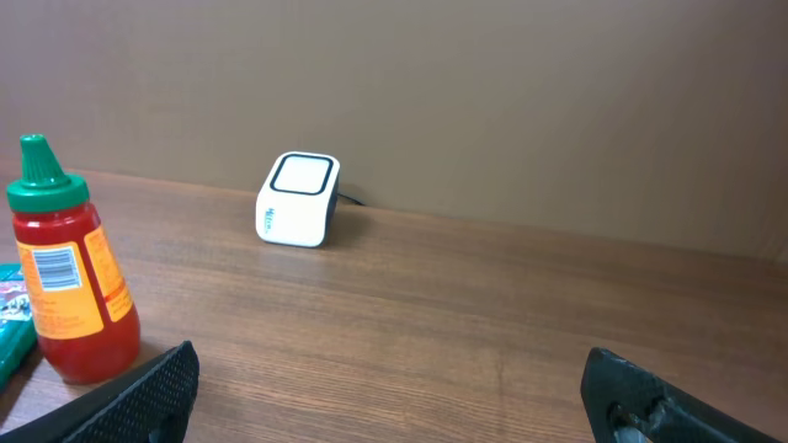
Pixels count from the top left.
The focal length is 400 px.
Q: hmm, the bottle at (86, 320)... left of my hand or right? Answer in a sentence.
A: To reach the bottle at (86, 320), the hand has to go left.
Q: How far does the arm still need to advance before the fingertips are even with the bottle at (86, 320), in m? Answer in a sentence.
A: Counting only the direction the gripper points, the bottle at (86, 320) is ahead of the jaw tips by 0.146 m.
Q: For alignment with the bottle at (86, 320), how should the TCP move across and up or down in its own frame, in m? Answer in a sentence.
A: To center the bottle at (86, 320) on the tool axis, the gripper moves 0.210 m to the left and 0.105 m down.
